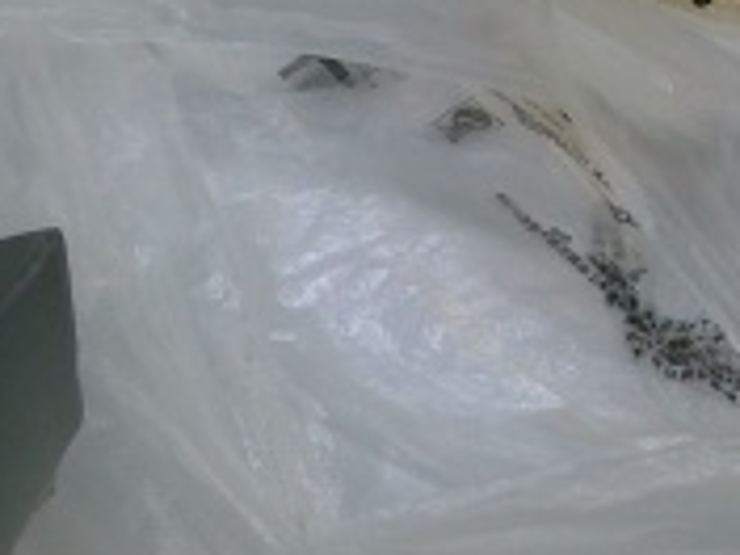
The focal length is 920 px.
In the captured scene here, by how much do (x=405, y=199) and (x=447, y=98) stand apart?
47 millimetres

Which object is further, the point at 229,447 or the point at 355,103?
the point at 355,103

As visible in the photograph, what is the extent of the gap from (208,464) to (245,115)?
12.0 centimetres

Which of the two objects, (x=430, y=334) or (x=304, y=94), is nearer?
(x=430, y=334)

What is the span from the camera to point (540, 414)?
0.630 feet

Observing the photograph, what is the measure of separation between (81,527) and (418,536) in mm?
66

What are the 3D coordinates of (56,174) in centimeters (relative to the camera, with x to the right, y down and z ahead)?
(-8.8, -2.9, 25.9)

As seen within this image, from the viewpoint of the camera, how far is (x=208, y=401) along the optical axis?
0.20 meters

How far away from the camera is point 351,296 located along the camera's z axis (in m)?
0.22

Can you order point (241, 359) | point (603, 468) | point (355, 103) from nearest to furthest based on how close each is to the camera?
point (603, 468) → point (241, 359) → point (355, 103)

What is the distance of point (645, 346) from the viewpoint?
0.20m

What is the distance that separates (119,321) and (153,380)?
0.070ft

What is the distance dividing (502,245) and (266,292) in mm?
60

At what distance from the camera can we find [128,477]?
192 millimetres

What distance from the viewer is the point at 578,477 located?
7.13 inches

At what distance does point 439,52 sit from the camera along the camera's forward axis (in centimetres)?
23.7

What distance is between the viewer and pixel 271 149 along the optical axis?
0.859 feet

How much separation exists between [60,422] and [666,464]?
126mm

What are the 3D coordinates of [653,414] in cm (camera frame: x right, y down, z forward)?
(5.9, 2.8, 18.9)

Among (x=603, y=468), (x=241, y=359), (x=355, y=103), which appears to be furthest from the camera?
(x=355, y=103)

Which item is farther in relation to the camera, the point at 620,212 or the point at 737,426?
the point at 620,212

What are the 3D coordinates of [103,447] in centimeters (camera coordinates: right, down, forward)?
(-5.6, 3.6, 19.8)

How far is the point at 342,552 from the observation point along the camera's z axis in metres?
0.18
